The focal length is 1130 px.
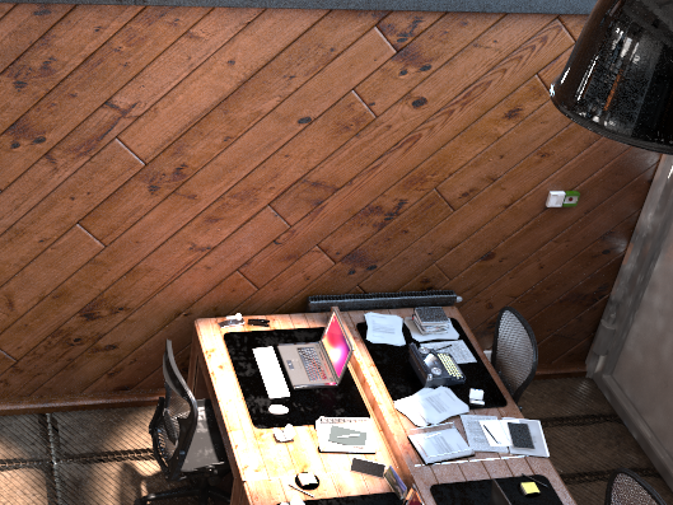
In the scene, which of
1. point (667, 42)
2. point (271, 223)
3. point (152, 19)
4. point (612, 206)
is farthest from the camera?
point (612, 206)

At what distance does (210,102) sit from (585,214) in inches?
106

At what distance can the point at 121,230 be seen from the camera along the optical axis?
6466 mm

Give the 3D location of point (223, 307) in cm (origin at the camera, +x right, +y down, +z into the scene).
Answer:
(-71, 34, 701)

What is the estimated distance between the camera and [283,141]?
6442 millimetres

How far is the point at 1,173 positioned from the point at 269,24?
5.43 feet

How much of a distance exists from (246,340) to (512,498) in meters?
1.81

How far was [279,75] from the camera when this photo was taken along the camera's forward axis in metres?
6.19

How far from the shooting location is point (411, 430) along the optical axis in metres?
6.33

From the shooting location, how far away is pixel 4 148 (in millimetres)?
5948

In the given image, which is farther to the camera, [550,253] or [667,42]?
[550,253]

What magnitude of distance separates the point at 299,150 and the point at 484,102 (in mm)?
1121

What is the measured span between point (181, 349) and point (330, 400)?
1.19 metres

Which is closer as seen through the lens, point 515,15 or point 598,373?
point 515,15

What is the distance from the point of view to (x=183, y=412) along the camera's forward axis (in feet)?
19.6

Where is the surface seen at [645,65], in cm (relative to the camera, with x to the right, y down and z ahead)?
(67, -41, 253)

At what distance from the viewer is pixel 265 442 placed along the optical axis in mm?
6058

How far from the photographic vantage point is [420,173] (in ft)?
22.5

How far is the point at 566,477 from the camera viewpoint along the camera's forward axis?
733 cm

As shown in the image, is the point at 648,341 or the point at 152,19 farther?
the point at 648,341

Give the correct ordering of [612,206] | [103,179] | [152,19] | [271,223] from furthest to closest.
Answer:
[612,206]
[271,223]
[103,179]
[152,19]

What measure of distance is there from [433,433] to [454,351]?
30.9 inches

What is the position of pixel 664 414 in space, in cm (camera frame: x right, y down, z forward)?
(213, 106, 754)
